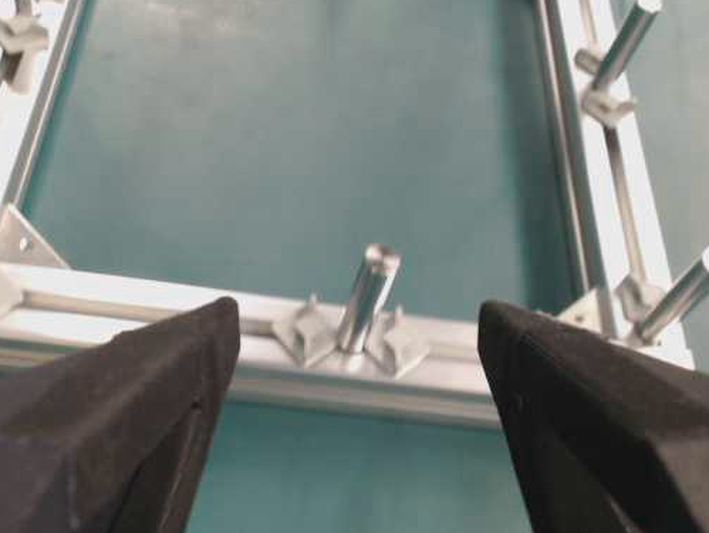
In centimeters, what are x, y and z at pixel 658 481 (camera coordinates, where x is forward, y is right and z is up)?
(7.9, 2.7, -1.9)

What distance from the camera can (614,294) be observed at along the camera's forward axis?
376 mm

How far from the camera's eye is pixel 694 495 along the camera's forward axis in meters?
0.07

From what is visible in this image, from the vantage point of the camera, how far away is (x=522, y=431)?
134 mm

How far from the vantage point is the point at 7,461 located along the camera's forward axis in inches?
2.97

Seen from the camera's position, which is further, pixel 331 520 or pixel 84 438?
pixel 331 520

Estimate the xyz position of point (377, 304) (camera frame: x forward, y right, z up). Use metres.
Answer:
(0.307, 0.008, -0.013)

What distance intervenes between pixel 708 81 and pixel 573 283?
0.628ft

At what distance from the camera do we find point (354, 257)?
0.39 metres

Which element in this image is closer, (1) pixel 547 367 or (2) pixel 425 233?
(1) pixel 547 367

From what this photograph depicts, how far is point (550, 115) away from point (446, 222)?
0.321 ft

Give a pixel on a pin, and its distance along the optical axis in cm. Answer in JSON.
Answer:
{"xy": [370, 289], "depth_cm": 29.8}

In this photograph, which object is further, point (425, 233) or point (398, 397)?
point (425, 233)

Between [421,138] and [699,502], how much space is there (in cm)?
37.7

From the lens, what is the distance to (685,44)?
1.759 ft

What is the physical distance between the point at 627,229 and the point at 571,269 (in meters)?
0.03

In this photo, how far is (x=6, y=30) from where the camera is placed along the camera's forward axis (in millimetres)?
382

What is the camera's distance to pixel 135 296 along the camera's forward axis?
1.063 feet
